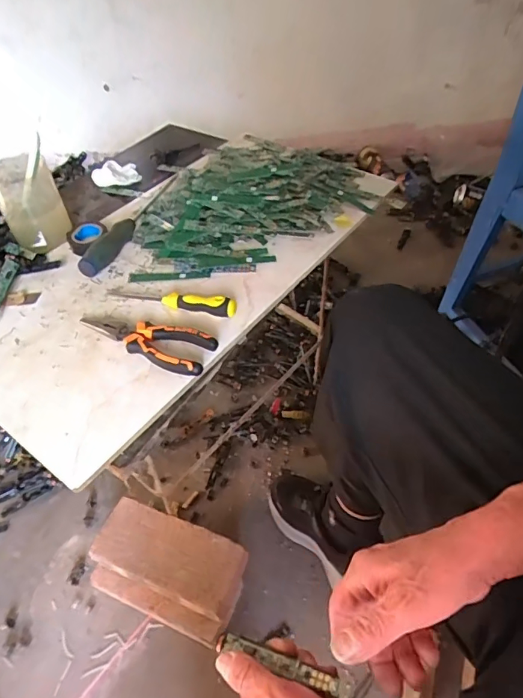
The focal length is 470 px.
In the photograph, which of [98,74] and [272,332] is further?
[98,74]

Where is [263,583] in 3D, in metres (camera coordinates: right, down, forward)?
(0.002, 0.371, 0.749)

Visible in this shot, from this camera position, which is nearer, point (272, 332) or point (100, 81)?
point (272, 332)

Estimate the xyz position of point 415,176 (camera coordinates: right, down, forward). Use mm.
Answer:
(369, -414, 1133)

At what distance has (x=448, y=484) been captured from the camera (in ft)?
1.320

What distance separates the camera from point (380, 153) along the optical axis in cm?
114.4

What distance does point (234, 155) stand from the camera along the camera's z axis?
702mm

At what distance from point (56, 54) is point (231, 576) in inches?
50.18

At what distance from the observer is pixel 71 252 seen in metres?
0.601

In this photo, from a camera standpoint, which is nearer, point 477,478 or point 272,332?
point 477,478

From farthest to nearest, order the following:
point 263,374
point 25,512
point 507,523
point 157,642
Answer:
point 263,374 → point 25,512 → point 157,642 → point 507,523

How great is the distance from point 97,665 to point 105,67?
1.287 metres

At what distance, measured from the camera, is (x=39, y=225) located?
23.61 inches

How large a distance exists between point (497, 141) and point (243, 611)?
1062 mm

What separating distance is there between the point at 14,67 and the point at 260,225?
3.461 feet

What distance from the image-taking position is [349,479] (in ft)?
1.909

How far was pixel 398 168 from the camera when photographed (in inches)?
45.44

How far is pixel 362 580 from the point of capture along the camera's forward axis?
342 millimetres

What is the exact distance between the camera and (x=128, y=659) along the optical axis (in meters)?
0.688

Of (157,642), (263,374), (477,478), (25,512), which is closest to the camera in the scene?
(477,478)

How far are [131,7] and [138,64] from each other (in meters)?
0.130

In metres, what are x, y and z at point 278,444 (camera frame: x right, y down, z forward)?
(0.031, 0.181, 0.897)

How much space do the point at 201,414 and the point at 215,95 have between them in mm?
815
